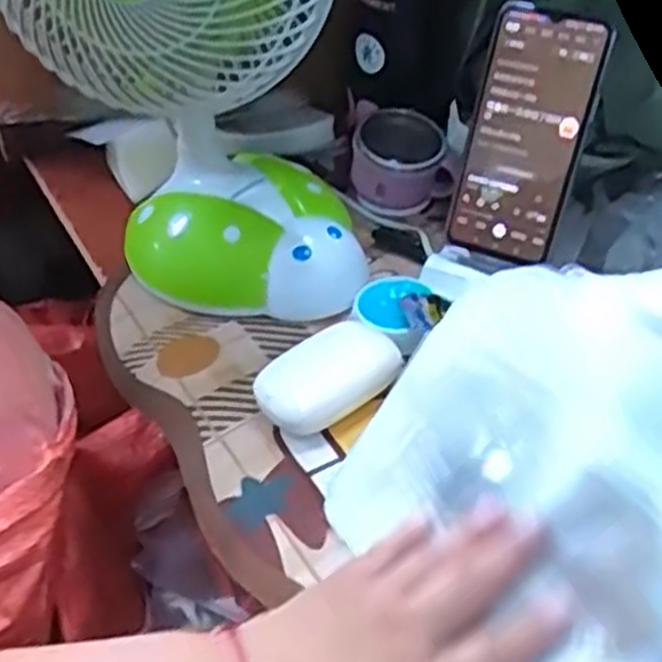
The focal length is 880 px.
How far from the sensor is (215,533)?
1.616ft

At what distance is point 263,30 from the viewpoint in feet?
1.682

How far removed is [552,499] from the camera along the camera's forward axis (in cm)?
43.4

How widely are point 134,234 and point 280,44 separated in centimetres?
19.3

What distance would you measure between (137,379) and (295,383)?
118mm

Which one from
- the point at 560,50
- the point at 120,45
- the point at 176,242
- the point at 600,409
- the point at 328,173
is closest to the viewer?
the point at 600,409

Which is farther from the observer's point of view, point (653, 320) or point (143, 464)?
point (143, 464)

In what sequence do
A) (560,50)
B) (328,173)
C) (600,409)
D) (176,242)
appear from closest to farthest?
(600,409)
(560,50)
(176,242)
(328,173)

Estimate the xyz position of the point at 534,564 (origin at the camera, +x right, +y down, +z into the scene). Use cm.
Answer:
(9.8, 11.2, 42.4)

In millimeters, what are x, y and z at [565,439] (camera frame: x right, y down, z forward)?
(117, 54, 441)

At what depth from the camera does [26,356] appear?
20.99 inches

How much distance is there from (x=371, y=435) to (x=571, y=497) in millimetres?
110

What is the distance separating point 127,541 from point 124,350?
0.148 meters

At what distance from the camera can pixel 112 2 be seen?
481 mm

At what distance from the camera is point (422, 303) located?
0.590 metres

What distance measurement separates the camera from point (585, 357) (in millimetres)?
451

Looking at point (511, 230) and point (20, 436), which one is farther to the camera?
point (511, 230)

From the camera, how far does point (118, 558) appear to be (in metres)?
0.640

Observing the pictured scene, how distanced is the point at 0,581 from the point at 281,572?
152 mm

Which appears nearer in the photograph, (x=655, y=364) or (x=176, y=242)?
(x=655, y=364)

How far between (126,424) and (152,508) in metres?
0.065

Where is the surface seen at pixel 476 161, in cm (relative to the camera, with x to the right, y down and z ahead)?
(9.9, -11.5, 60.7)

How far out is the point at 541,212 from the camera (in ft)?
1.960
